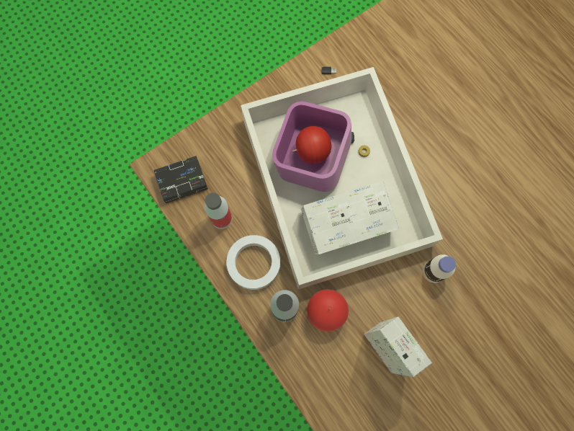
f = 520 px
How far does the bottle at x=439, y=268 lie from the point of view of this shot in cm?
About 100.8cm from the camera.
Which is the far one, point x=546, y=87 or the box at x=397, y=347?
That would be point x=546, y=87.
So how far away from us is point x=405, y=206 in this picture in cm?
The depth is 112.6cm.
What's the length of the vector from point x=405, y=206 to the bottle at x=439, y=268 in cm?
Somewhere around 17.4cm.
So how far away from us is point x=174, y=198 in this picture in cm?
Looks like 111.8cm.
What's the z-distance of point x=338, y=305 from the camera in cm?
About 100.3cm.
Estimate the camera's range to point x=261, y=171. In cm, please.
Estimated at 108.1cm.
